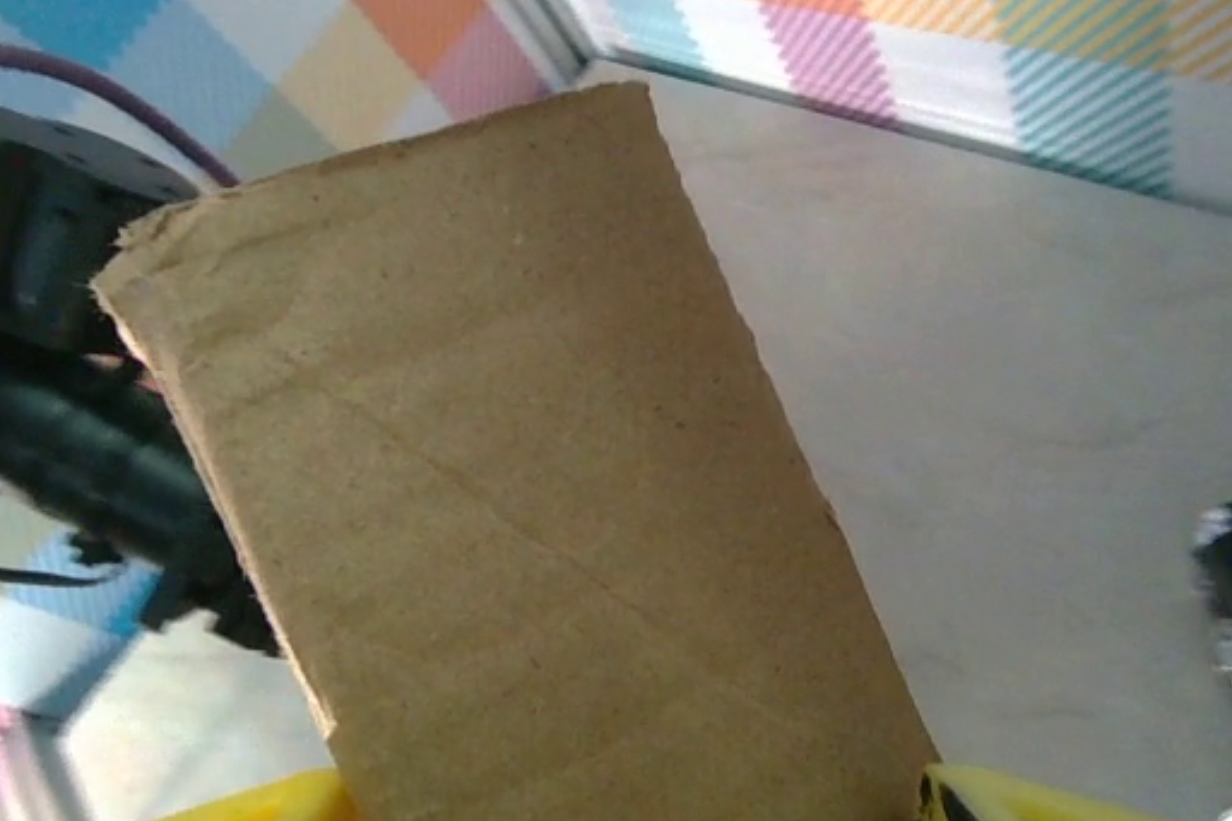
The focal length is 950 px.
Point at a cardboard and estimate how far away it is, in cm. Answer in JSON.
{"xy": [453, 359], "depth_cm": 8.9}
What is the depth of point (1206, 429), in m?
0.432
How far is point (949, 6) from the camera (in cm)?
49.0
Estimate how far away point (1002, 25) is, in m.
0.477
